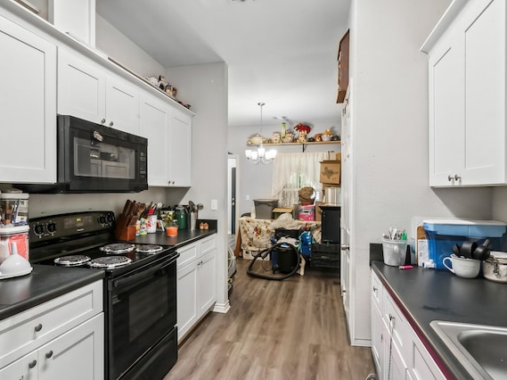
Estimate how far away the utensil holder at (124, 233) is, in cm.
234.8
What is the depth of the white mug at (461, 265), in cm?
156.7
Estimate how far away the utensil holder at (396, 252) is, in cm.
183.9
